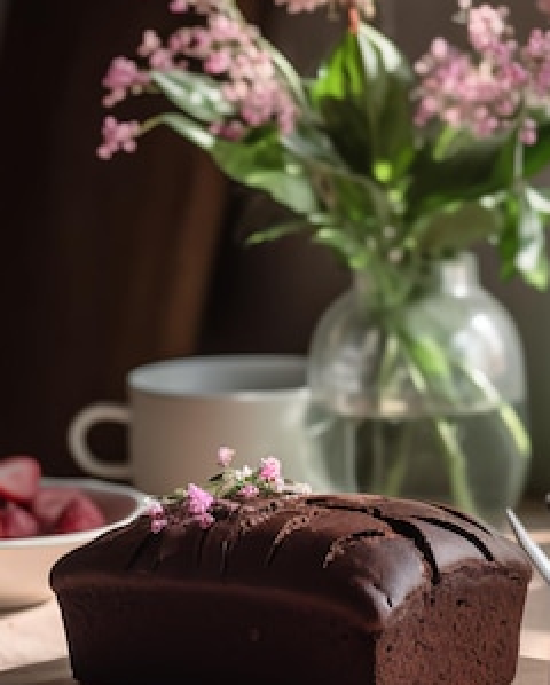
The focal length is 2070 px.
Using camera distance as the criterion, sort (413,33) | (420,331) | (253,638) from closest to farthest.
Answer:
(253,638)
(420,331)
(413,33)

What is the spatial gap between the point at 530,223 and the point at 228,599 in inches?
25.8

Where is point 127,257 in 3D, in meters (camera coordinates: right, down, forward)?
(-0.16, -0.09, 2.30)

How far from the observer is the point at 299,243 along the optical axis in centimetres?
235

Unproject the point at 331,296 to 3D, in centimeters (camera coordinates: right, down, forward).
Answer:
(6, -5, 229)

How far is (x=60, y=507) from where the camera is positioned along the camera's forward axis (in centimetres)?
156

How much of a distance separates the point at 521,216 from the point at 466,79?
0.12 meters

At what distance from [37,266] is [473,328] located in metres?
0.78

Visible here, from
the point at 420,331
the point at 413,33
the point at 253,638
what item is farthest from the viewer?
the point at 413,33

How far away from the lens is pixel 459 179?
166cm

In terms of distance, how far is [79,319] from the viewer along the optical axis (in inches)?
90.9

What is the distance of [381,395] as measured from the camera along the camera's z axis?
1689mm

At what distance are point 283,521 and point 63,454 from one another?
1187 mm

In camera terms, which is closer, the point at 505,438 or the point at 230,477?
the point at 230,477

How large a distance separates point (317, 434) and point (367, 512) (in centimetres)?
57

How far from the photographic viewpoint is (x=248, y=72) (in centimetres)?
165

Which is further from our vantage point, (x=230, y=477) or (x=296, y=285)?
(x=296, y=285)

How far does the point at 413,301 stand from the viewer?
1707 millimetres

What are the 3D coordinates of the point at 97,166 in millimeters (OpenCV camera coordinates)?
(-199, -198, 2333)

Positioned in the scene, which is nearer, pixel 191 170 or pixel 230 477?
pixel 230 477

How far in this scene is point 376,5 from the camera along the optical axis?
218cm

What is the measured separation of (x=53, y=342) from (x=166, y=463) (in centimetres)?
55

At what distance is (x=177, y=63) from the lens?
2.24m
